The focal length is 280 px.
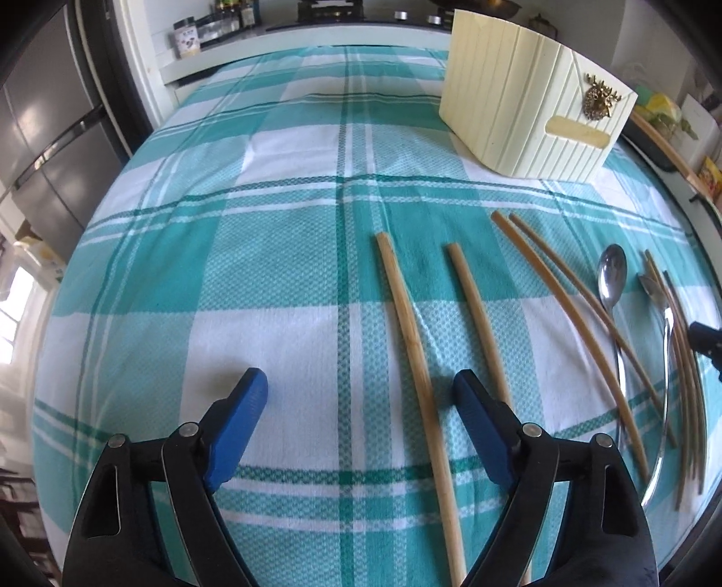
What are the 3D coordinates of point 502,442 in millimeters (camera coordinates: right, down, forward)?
(41, 40, 64)

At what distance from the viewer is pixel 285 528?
8.3 cm

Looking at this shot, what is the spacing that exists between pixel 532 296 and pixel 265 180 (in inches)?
7.42

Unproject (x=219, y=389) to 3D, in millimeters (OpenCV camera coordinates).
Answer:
(-64, 41, 112)

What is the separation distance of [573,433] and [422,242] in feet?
0.44

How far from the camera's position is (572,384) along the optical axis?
0.360ft

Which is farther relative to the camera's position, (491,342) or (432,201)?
(432,201)

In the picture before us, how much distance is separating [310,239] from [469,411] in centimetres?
11.6

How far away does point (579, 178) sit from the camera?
18.7 cm

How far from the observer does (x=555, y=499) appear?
0.269 ft

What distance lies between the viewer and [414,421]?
4.19 inches

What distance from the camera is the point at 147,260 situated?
14.6 cm

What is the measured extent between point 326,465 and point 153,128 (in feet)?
2.46

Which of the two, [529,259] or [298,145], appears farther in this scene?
[298,145]

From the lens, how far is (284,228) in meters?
0.16

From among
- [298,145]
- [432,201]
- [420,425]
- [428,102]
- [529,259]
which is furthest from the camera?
[428,102]

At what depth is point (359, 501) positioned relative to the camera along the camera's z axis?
0.296ft
